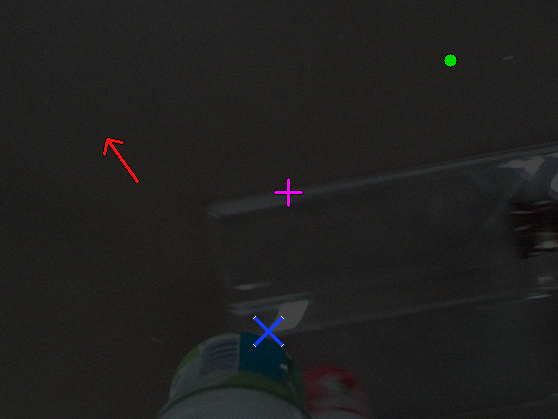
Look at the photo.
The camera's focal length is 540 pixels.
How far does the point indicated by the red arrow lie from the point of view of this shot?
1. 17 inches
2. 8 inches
1. 17 inches
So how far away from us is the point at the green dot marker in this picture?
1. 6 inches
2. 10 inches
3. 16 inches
3. 16 inches
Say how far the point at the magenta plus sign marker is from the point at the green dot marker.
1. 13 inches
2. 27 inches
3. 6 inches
3. 6 inches
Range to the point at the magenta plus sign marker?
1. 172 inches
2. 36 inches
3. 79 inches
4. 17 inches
4. 17 inches
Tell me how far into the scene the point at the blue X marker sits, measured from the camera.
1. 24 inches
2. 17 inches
2. 17 inches
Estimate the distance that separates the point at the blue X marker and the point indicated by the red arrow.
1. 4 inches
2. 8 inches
2. 8 inches
